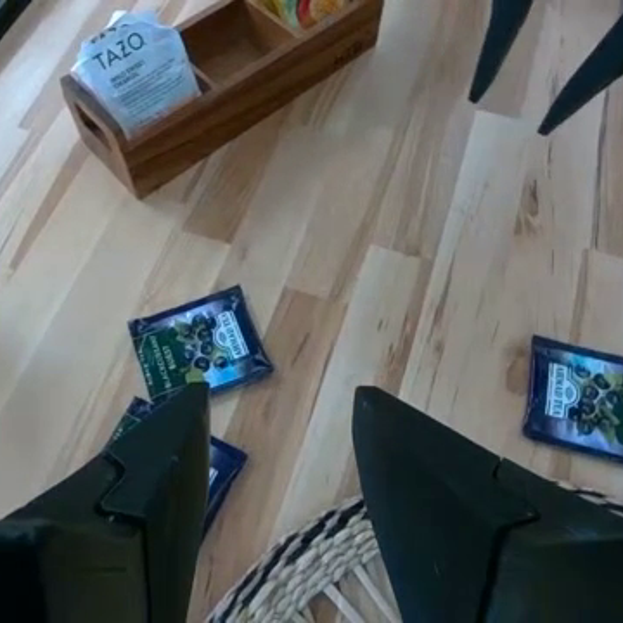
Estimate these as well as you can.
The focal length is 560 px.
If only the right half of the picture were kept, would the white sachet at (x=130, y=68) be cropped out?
yes
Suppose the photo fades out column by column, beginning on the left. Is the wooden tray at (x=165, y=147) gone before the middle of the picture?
yes
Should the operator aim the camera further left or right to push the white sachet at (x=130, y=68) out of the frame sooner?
right
